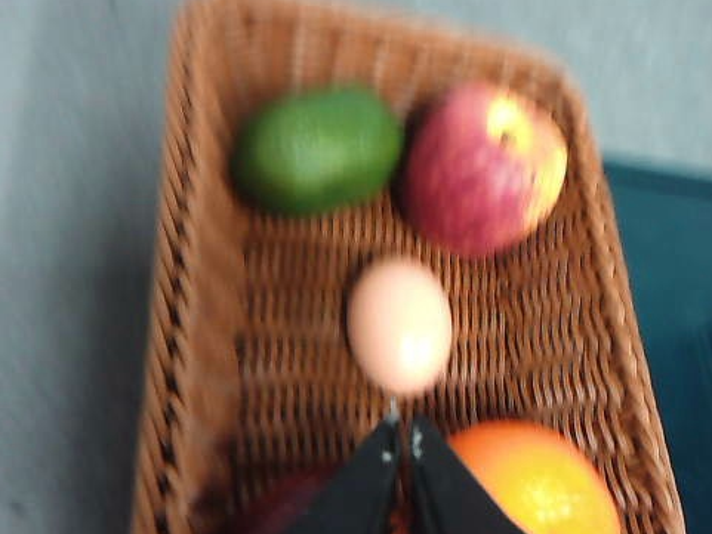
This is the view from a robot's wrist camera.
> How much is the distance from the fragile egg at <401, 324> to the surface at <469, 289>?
They're about 77 millimeters apart.
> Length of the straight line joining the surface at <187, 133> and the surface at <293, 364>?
approx 102 millimeters
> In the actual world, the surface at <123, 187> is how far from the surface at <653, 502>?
Close to 260 millimeters.
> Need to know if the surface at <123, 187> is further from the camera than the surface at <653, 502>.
yes
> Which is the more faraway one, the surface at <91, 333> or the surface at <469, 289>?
Farther: the surface at <469, 289>
